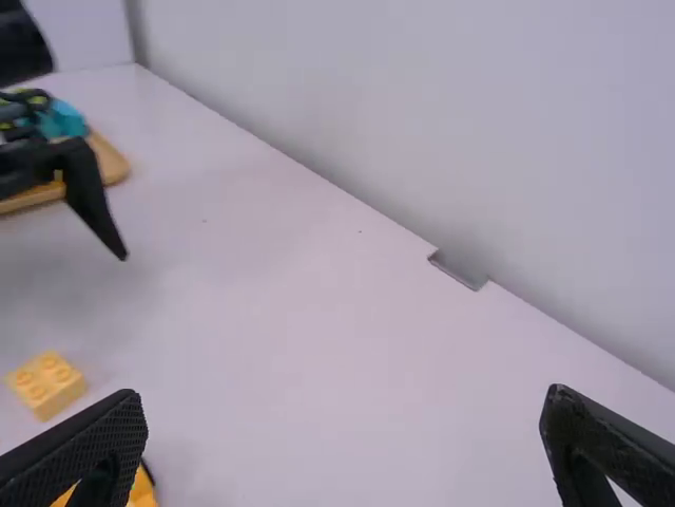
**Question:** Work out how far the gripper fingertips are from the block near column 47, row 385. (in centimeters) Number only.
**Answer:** 26.6

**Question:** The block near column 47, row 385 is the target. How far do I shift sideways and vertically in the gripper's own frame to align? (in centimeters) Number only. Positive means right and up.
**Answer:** [-19.4, -12.1]

